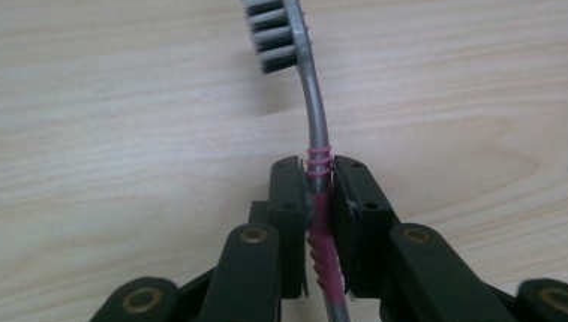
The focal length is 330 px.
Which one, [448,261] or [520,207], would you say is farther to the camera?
[520,207]

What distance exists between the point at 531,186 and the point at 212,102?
14.8 cm

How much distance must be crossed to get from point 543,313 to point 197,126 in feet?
0.391

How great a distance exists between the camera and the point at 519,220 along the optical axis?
146mm

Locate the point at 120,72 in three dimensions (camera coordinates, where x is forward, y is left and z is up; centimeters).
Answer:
(13.2, 6.7, 3.6)

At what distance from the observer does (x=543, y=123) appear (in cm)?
14.9

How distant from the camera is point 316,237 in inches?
3.83

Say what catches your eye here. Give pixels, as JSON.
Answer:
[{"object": "toothbrush", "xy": [312, 105]}]

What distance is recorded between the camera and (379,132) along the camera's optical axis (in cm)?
14.1

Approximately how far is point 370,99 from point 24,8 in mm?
146

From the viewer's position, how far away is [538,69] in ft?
0.490

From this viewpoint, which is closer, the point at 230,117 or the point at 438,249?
the point at 438,249

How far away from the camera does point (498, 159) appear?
5.74 inches

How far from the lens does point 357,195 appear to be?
0.266 ft

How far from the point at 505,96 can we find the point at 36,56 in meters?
0.201

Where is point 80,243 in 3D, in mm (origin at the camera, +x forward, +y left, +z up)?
(128, 81, -33)

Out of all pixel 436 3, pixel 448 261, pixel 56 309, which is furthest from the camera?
pixel 436 3

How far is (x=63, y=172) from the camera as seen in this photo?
0.128m
